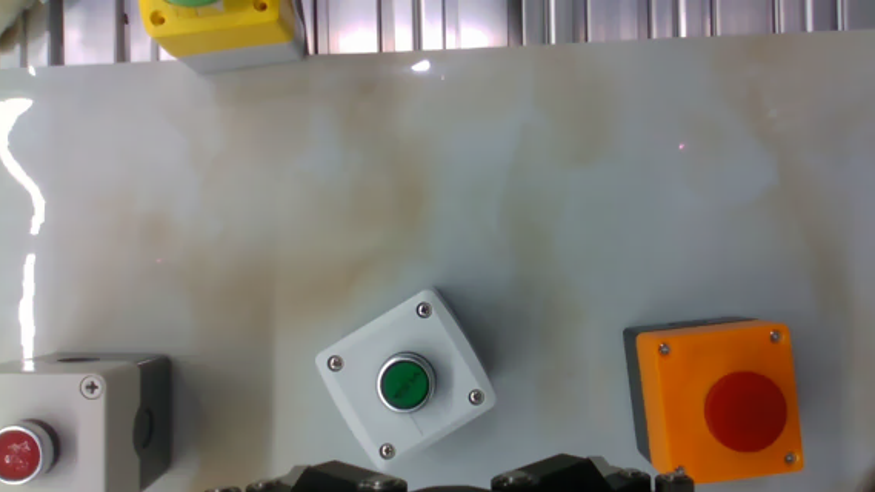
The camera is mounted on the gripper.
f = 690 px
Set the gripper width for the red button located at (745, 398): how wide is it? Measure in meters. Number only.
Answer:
0.039
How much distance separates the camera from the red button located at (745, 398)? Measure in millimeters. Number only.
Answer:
341
